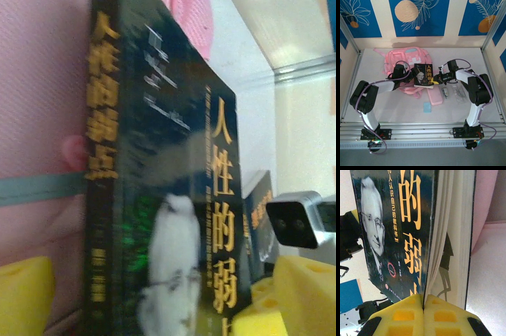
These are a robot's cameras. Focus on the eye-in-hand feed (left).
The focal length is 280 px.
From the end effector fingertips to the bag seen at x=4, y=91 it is 84mm.
